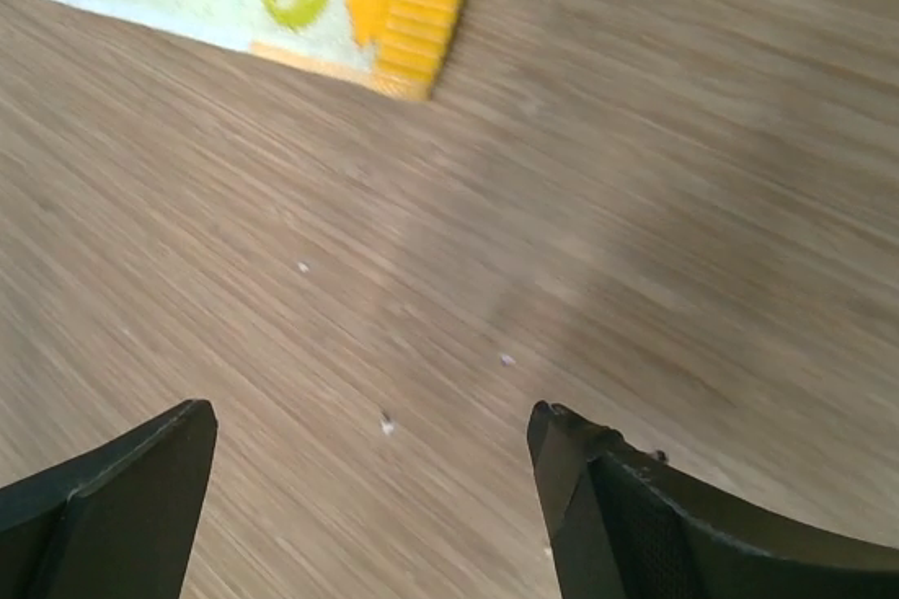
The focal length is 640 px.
the yellow towel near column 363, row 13 approach depth from the fingertips ... 108 mm
the yellow towel sideways distance from gripper ... left by 3 mm
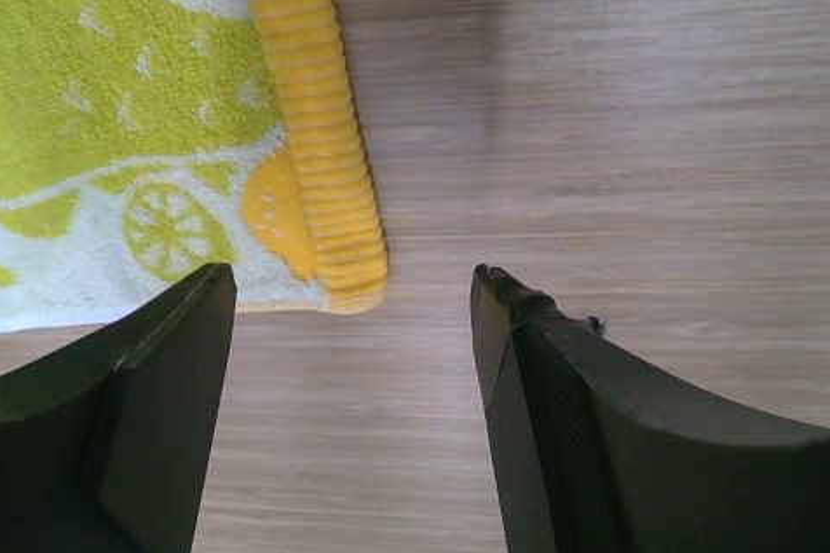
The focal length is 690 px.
the towel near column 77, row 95 approach depth from the fingertips ... 53 mm
the towel sideways distance from gripper ... left by 72 mm
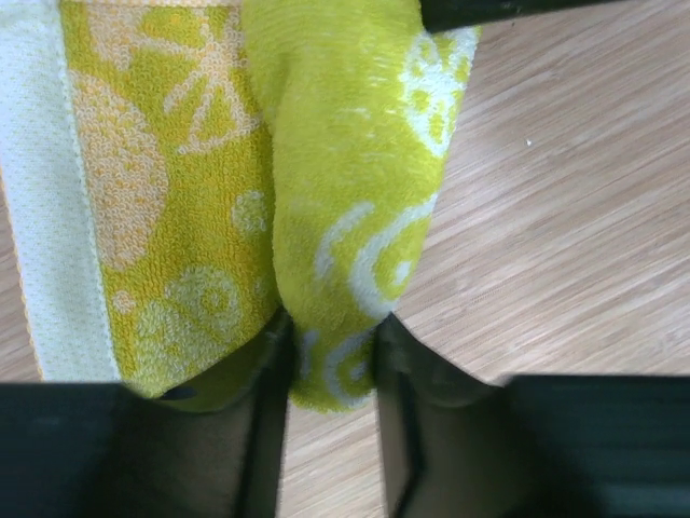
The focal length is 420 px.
the towel near column 233, row 164 approach depth from the fingertips ... 18 mm
the towel near column 233, row 164 sideways distance from gripper ... left by 29 mm
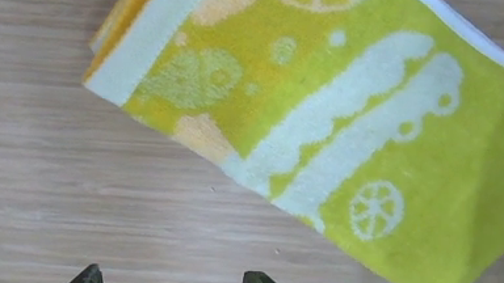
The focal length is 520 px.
the yellow towel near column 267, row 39 approach depth from the fingertips ... 139 mm
the yellow towel sideways distance from gripper ... right by 42 mm
